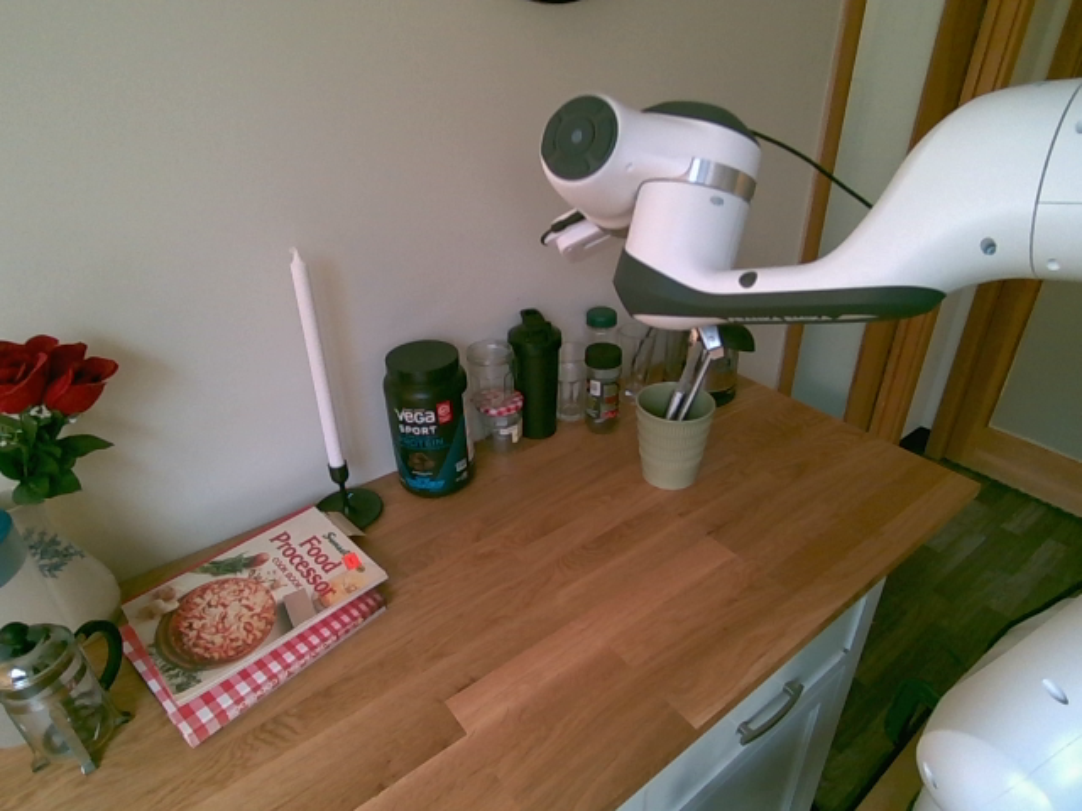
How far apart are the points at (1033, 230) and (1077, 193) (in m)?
0.026
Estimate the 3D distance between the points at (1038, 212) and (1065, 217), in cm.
1.2
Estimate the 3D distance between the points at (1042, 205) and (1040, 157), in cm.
2.5
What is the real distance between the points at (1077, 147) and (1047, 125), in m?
0.022
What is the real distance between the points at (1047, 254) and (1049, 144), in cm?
5.8
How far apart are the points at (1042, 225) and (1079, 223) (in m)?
0.016
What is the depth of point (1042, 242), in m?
0.369
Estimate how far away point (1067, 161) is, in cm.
34.9
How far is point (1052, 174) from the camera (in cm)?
35.4
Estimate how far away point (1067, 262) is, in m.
0.370
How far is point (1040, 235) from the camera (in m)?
0.367
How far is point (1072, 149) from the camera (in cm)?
34.8
